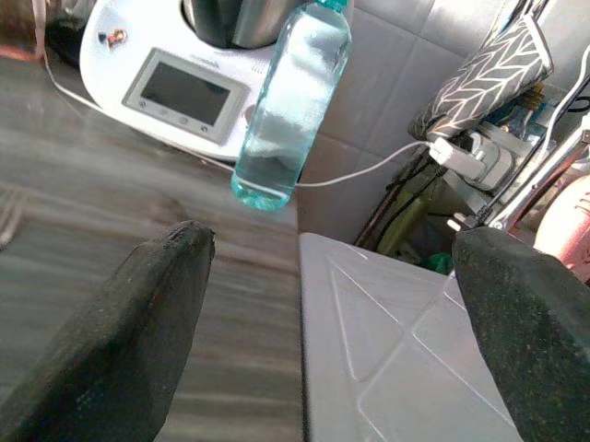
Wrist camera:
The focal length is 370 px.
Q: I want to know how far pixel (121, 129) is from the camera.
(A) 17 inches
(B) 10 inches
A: (A)
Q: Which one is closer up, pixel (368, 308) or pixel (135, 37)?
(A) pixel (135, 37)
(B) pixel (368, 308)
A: (B)
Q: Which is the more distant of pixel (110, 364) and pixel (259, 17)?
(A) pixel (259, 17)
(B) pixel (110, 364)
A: (A)
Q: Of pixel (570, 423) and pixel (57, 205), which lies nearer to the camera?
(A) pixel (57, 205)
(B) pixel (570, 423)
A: (B)
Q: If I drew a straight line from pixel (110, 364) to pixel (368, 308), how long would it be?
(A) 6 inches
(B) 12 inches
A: (B)
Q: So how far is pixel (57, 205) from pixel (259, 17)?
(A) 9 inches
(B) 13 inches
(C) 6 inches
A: (B)
